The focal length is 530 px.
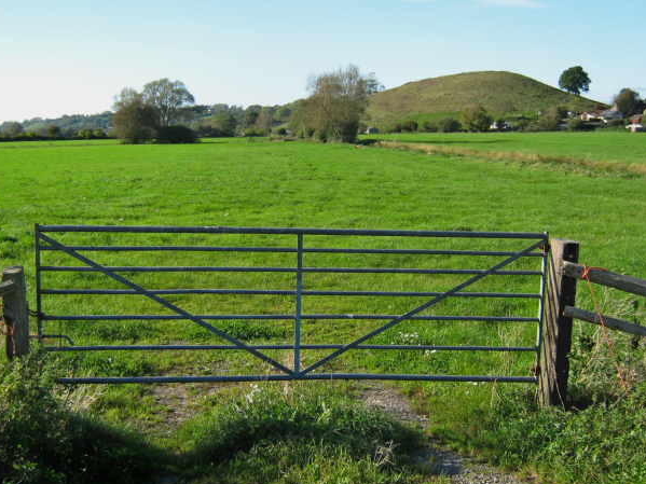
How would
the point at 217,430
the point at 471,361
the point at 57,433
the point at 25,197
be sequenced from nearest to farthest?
the point at 57,433 → the point at 217,430 → the point at 471,361 → the point at 25,197

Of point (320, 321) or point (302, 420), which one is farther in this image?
point (320, 321)

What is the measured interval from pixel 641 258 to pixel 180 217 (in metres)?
13.6

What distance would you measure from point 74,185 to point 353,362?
925 inches

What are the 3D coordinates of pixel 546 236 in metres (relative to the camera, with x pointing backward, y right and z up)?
(-5.15, 2.16, 0.05)

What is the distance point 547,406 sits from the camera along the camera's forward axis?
4985 mm

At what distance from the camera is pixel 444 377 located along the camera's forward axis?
5.23 m

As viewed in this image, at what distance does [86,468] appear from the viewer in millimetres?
3981

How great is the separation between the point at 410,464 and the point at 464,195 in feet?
66.9

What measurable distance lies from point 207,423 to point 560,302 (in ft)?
11.2

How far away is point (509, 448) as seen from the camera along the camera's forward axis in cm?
455

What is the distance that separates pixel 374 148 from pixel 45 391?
2291 inches

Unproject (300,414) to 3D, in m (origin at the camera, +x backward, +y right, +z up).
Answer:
(-4.68, -0.20, -1.51)

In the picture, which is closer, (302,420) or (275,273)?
(302,420)

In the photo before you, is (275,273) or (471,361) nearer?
(471,361)

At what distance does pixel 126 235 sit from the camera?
14.8 metres

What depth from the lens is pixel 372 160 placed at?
139ft

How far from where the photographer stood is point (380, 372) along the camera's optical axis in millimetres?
6521

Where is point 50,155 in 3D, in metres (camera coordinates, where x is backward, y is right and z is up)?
(-51.05, -25.81, 8.17)

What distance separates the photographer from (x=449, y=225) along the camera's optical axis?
55.0ft

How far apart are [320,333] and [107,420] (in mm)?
3604

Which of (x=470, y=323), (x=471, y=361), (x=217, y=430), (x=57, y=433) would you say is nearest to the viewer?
(x=57, y=433)

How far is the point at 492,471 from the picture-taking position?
4.35 meters
